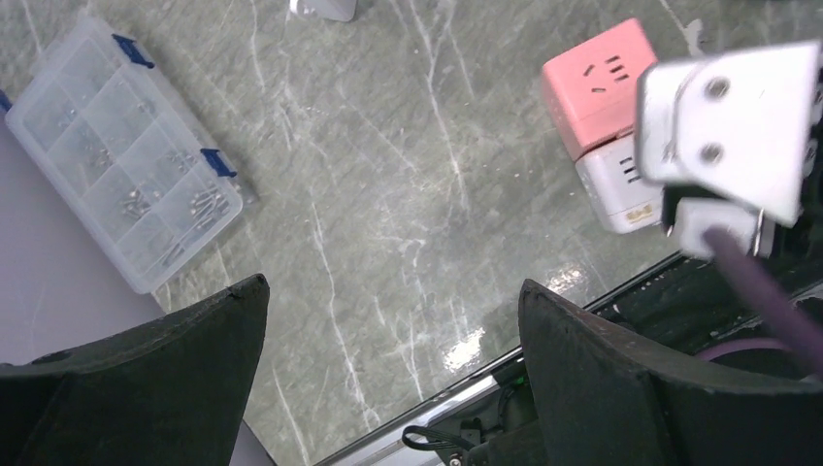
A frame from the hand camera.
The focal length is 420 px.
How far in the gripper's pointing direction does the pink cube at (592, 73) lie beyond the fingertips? around 0.156 m
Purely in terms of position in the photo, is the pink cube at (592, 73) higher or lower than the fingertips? higher
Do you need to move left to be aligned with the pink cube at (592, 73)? no
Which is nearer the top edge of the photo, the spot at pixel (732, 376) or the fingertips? the fingertips
